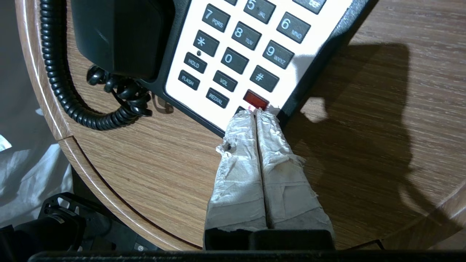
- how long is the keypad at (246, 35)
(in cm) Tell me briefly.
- Probably 1.3 centimetres.
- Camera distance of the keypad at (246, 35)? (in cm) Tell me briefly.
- Around 11.7 centimetres.
